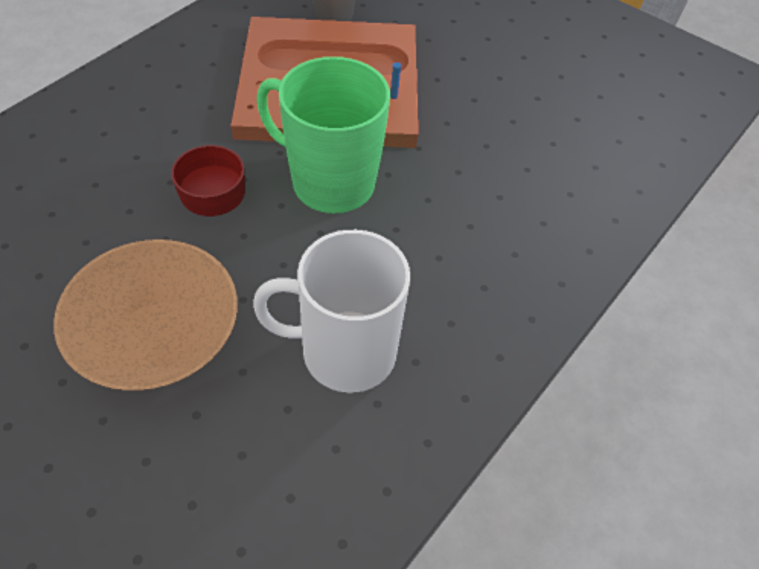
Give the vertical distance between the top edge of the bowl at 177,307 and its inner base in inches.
1.4
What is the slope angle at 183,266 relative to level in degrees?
44
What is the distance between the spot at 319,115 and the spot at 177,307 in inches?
9.3
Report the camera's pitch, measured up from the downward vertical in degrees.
36
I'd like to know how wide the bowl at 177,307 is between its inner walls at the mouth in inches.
5.5
